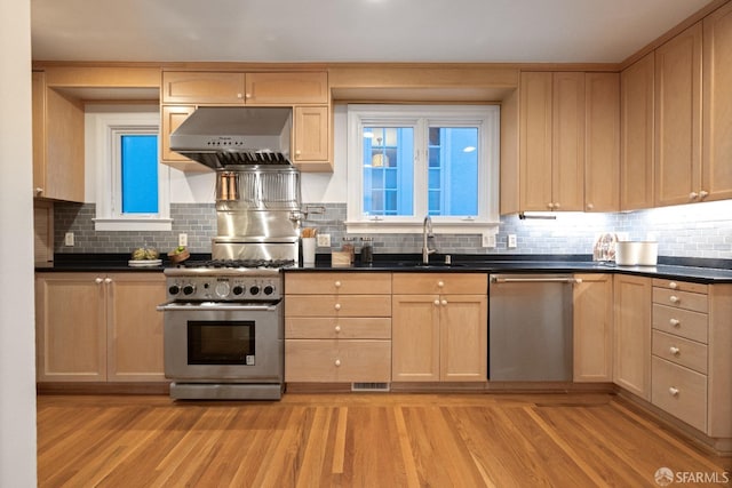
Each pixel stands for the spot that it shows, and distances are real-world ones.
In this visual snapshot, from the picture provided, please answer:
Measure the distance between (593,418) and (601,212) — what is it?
1.57 metres

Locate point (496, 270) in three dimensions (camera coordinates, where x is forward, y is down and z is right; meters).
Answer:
(2.82, 0.19, 0.93)

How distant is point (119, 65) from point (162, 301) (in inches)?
72.5

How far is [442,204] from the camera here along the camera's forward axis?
11.5ft

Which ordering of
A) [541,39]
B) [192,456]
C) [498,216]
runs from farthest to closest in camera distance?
[498,216]
[541,39]
[192,456]

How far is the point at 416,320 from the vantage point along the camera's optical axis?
9.38ft

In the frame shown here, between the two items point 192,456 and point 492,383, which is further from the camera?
point 492,383

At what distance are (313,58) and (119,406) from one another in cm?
284

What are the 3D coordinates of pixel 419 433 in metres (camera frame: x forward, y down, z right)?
(2.30, 1.10, 0.31)

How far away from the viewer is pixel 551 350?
2.83 m

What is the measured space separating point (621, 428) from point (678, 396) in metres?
0.36

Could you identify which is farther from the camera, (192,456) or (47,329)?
(47,329)

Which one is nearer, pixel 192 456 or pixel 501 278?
pixel 192 456

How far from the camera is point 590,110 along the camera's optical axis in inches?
123

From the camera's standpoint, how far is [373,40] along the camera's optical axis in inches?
107

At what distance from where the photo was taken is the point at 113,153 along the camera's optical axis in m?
3.50

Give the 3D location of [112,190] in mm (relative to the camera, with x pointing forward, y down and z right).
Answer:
(3490, -472, -2227)

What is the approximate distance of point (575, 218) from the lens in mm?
3430

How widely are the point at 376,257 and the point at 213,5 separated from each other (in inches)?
84.4

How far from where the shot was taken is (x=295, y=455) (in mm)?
2074

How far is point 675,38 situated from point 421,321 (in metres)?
2.51

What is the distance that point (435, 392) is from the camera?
9.53 feet

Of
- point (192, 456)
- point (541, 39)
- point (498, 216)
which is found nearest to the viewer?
point (192, 456)
